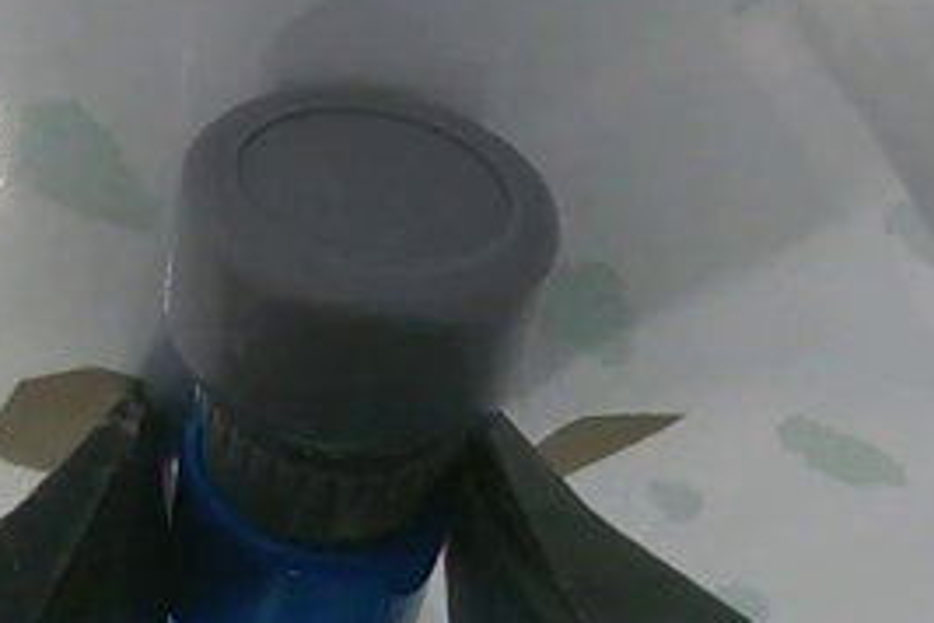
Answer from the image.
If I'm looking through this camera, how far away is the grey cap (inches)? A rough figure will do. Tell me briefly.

In camera coordinates, the grey cap has a depth of 4 in.

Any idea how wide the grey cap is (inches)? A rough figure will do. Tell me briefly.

Width-wise, the grey cap comes in at 1 in.

